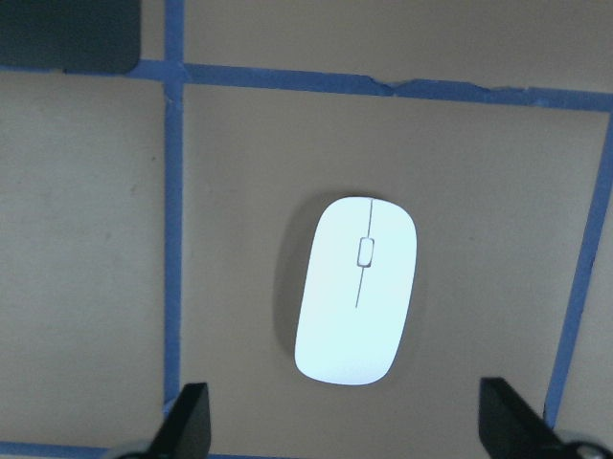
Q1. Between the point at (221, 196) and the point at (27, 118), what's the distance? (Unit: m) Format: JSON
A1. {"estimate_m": 0.110}

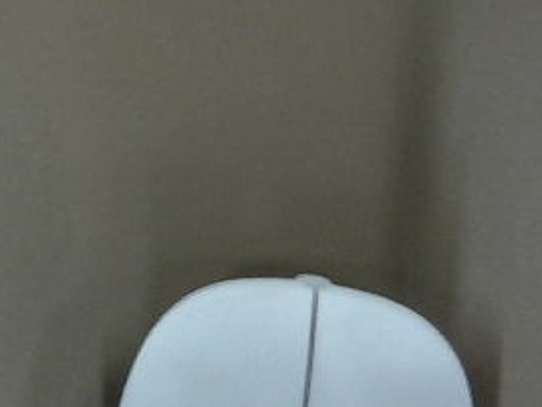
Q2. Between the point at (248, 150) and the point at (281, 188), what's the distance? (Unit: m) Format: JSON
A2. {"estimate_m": 0.008}

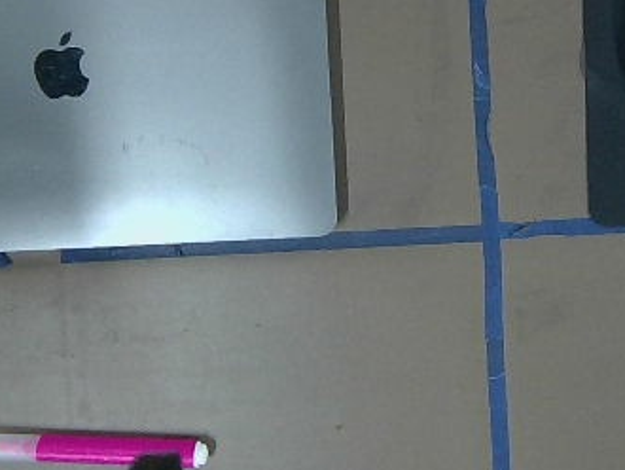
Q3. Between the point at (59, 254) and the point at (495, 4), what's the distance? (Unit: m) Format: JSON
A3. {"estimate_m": 0.289}

